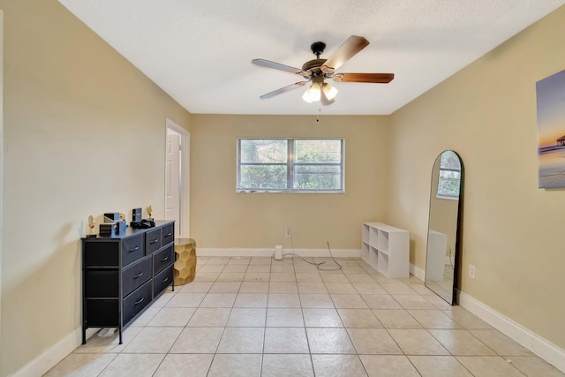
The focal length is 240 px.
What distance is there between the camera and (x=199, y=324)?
85.7 inches

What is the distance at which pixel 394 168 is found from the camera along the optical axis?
4105 mm

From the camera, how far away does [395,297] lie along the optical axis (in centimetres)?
275

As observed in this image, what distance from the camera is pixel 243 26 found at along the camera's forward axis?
6.24ft

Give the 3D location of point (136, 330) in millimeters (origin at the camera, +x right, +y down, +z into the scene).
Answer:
(-1271, 1237, 2088)

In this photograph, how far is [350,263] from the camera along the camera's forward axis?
3.95 m

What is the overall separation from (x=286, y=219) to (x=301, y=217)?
0.88 ft

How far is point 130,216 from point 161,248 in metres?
0.46

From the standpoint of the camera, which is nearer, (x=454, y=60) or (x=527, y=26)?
(x=527, y=26)

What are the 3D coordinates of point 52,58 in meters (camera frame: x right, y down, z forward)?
(-1.57, -0.89, 1.64)

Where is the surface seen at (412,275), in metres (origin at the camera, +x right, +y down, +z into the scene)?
(1.88, 1.25, 3.46)

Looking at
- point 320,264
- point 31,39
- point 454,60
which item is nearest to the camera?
point 31,39

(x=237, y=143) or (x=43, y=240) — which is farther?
(x=237, y=143)

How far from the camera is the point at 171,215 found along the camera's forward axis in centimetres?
424

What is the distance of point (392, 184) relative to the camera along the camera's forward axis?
4.14 m

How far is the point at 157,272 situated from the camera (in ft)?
8.14

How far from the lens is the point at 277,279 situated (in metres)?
3.25

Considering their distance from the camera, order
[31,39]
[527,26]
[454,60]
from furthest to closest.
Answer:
[454,60] > [527,26] > [31,39]

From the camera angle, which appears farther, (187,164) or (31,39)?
(187,164)

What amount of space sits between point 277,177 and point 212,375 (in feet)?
10.3

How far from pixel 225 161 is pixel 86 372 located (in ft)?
10.4

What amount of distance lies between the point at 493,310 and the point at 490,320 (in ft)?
0.31

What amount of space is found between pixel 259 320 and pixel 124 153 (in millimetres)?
2108
